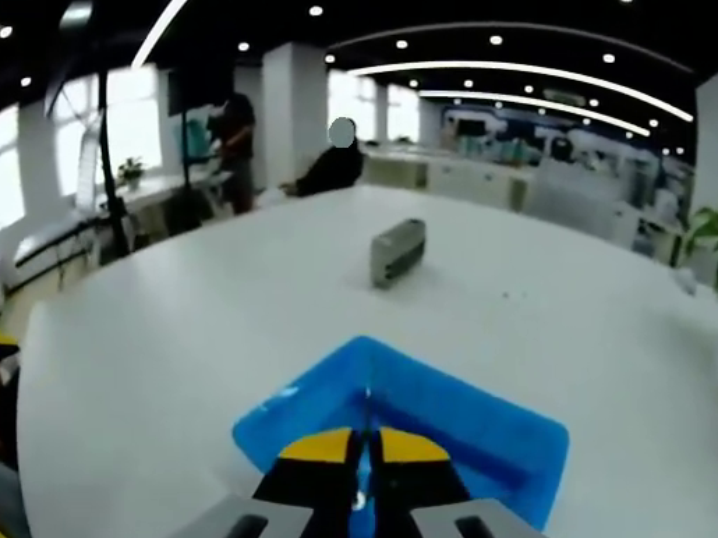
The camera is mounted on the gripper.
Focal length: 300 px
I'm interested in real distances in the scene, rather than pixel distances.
<question>How far does the point at (145, 216) sit from the point at (392, 35)?</question>
<answer>About 3.80 m.</answer>
<question>How far does the point at (191, 477) sit from the point at (216, 296)?</question>
<answer>About 0.27 m.</answer>
<question>How far does the point at (506, 337) sit from the point at (398, 60)?</question>
<answer>About 5.08 m.</answer>
<question>Need to know the nearer one: the point at (191, 477) or the point at (140, 243).</question>
<answer>The point at (191, 477).</answer>
<question>Looking at this photo, what's the depth of the point at (506, 337)?</question>
<answer>About 0.30 m.</answer>
<question>Which is nearer to the camera, would you say: the point at (216, 296) or the point at (392, 35)?</question>
<answer>The point at (216, 296).</answer>
<question>Along the viewing direction, how far away is the point at (398, 60)?</question>
<answer>About 3.95 m.</answer>
<question>The point at (145, 216) closer than 4 m to the lens?</question>
<answer>Yes.</answer>
